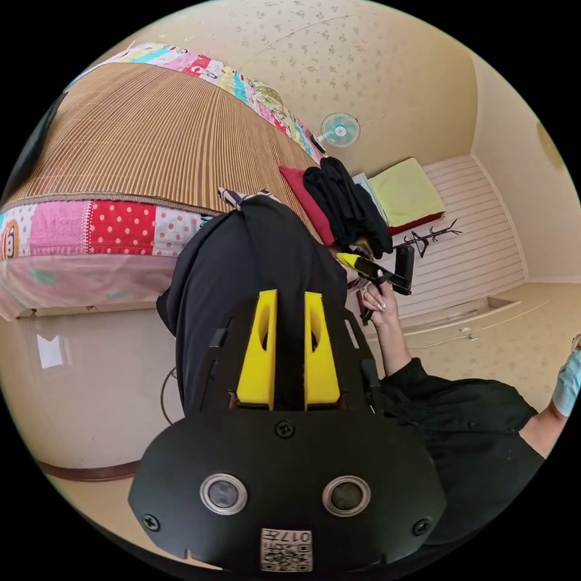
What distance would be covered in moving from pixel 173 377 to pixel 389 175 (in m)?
3.581

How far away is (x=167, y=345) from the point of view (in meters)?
0.748

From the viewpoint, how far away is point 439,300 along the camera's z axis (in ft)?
7.260

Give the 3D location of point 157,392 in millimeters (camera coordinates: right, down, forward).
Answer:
(-717, 505, 643)

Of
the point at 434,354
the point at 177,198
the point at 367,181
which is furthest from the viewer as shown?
the point at 367,181

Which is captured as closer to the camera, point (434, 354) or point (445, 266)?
point (434, 354)

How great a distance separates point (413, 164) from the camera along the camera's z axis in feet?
6.071

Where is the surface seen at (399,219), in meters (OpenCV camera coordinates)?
(1.655, -1.184, 2.211)

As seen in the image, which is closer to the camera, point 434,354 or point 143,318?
point 143,318

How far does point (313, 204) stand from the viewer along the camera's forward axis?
0.680 m

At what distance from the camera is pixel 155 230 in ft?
0.786

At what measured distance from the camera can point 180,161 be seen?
0.274m

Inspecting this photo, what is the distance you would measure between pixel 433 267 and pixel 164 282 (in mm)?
3207

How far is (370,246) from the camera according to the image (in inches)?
37.85

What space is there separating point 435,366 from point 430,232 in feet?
7.439

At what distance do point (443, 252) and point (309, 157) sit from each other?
251.0 centimetres

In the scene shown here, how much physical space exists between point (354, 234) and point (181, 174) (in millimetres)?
694

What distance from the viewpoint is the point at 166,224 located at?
0.252 metres

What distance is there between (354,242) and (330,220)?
279 millimetres

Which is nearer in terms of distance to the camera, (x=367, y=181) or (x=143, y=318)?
(x=143, y=318)

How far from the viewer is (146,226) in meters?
0.221

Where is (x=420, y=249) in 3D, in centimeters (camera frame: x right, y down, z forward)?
(202.5, -75.2, 223.1)

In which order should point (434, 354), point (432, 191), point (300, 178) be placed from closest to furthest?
1. point (300, 178)
2. point (434, 354)
3. point (432, 191)
